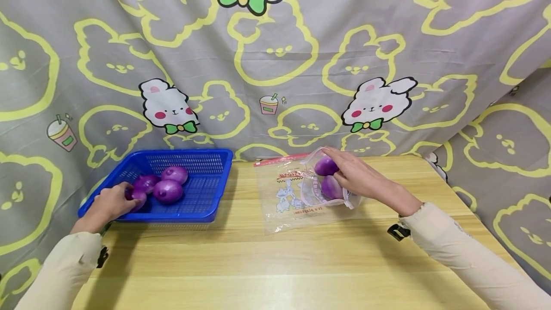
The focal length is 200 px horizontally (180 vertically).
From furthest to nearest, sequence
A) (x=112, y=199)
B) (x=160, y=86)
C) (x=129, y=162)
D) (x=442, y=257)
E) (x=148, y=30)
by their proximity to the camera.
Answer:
1. (x=129, y=162)
2. (x=160, y=86)
3. (x=112, y=199)
4. (x=148, y=30)
5. (x=442, y=257)

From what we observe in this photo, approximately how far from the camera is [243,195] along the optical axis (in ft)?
2.05

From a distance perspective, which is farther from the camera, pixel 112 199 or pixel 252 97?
pixel 252 97

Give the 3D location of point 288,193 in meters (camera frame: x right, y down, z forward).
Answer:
(0.042, 0.131, 0.620)

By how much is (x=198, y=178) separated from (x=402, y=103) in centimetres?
69.3

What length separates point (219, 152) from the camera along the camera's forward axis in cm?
64.7

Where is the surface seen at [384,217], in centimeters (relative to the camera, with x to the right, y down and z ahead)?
(29.0, 18.2, 53.2)

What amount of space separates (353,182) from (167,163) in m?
0.60

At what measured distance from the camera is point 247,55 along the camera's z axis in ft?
1.57

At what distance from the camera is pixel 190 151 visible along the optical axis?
0.66 metres

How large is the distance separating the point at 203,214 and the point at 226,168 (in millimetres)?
160

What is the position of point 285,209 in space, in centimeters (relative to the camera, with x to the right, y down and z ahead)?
(3.0, 17.1, 57.6)

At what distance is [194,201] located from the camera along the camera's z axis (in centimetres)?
61.1

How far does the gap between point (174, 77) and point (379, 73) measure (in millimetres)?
523

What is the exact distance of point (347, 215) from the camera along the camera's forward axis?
1.796 feet

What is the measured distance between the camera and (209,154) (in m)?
0.65

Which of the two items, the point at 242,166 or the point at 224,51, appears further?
the point at 242,166

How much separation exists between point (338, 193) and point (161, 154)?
22.64 inches

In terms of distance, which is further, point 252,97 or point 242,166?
point 242,166

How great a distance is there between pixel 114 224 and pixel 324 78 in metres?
0.74

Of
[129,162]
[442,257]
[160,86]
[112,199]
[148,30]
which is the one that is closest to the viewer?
[442,257]

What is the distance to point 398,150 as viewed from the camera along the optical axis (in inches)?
28.10

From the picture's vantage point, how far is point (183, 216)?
46.7 centimetres
